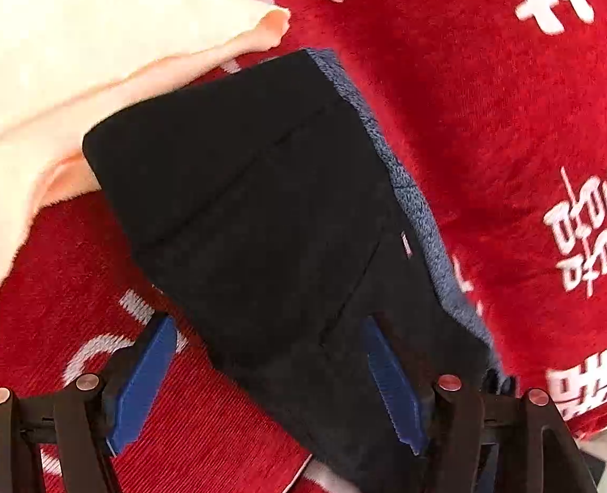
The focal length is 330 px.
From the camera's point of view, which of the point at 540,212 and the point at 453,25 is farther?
the point at 540,212

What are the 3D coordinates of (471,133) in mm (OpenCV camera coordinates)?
(173, -111, 288)

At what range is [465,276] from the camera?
382 mm

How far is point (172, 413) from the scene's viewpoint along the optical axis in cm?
12.5

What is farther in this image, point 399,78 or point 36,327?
point 399,78

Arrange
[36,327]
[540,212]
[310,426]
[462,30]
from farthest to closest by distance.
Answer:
[540,212], [462,30], [310,426], [36,327]

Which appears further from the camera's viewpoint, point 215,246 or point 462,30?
point 462,30

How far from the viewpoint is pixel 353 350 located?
16.9 cm

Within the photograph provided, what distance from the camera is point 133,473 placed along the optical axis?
0.105 metres

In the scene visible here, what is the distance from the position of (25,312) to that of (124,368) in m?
0.056

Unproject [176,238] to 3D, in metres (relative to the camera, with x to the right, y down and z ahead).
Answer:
(-0.046, -0.003, 0.112)

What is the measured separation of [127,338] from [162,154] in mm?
75

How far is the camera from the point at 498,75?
0.240m

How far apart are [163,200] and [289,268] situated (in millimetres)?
63

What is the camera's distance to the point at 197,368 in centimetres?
13.8

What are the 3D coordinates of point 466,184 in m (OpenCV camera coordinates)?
(0.180, -0.066, 0.325)

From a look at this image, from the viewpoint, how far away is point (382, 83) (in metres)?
0.282

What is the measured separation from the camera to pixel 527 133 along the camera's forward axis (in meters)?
0.262

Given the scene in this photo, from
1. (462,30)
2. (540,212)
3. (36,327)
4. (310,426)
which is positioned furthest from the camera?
(540,212)

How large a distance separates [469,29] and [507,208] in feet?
0.650

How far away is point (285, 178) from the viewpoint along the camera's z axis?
0.150m

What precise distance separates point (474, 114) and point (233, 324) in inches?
11.59

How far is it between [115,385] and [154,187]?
7.0 cm
